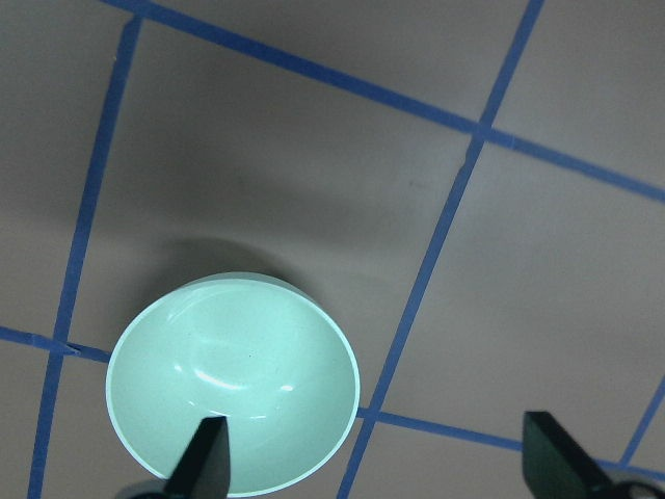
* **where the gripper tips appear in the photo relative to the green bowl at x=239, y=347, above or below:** Below.
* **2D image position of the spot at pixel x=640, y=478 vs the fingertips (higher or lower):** Lower.
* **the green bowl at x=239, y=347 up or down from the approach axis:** Down.
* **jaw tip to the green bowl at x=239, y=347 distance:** 0.194 metres.
